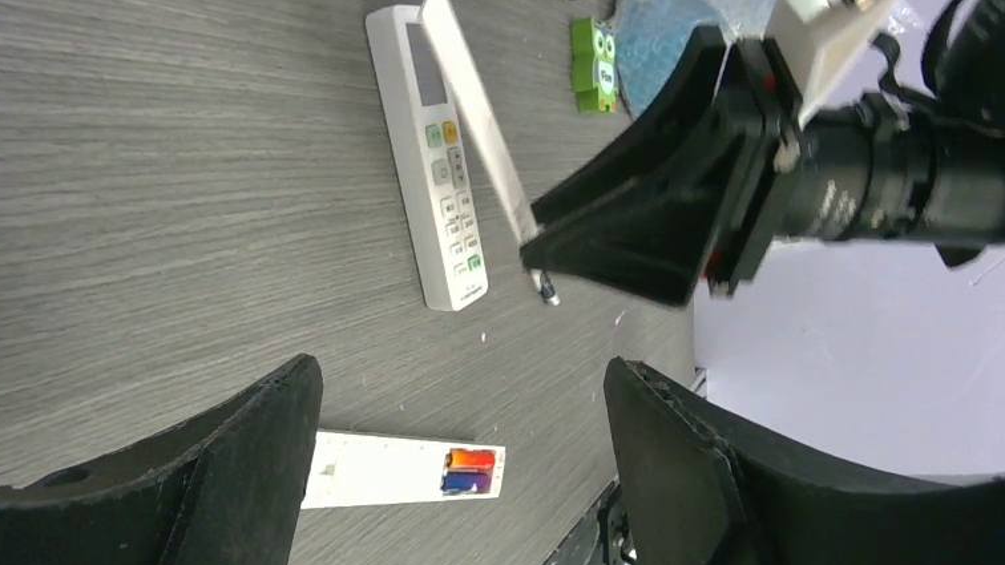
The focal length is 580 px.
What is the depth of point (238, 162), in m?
0.216
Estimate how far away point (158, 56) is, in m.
0.191
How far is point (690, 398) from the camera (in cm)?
10.8
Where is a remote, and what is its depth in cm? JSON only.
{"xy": [423, 125], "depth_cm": 27.6}
